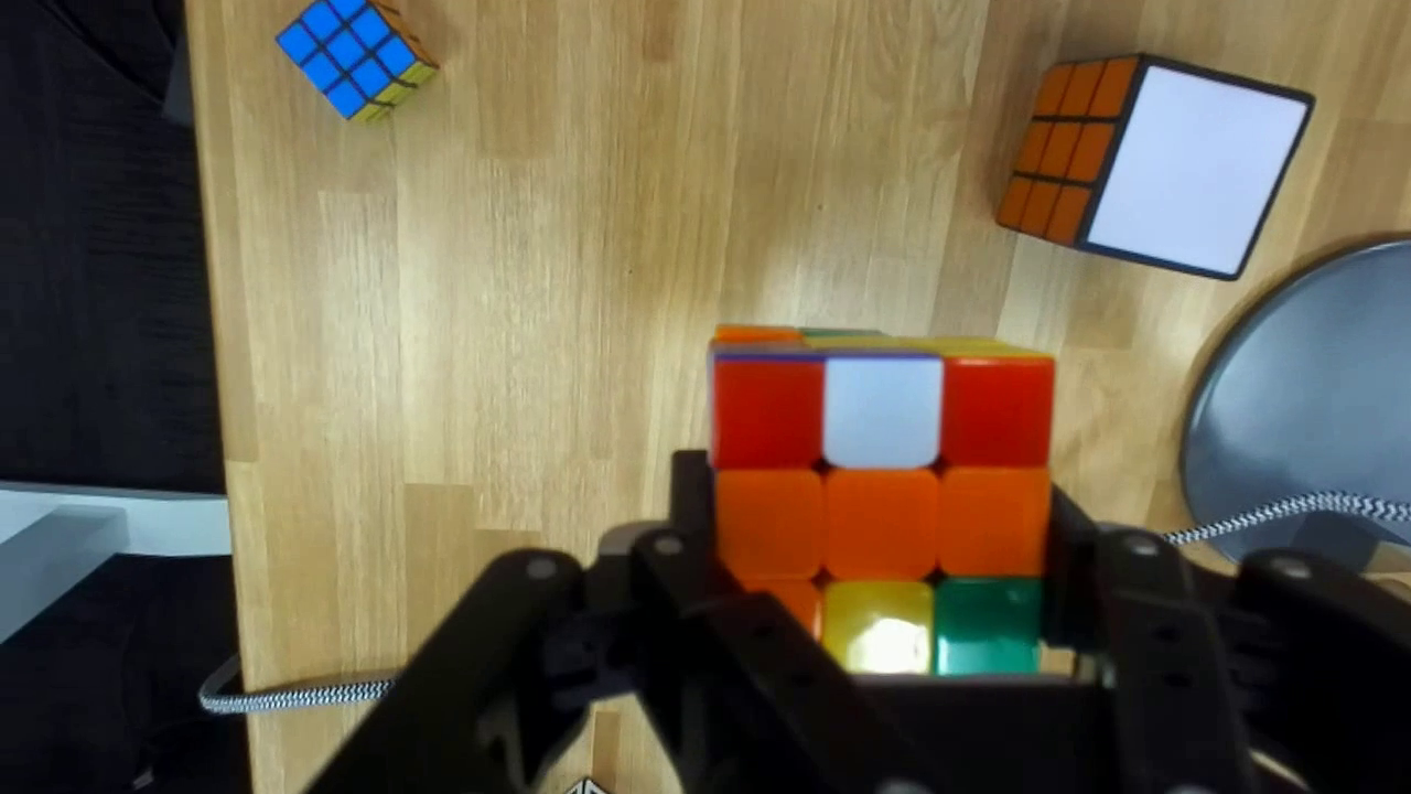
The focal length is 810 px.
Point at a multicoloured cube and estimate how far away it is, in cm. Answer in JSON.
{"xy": [879, 431], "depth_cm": 13.7}
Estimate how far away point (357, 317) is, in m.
0.281
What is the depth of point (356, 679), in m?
0.322
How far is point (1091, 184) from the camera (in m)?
0.238
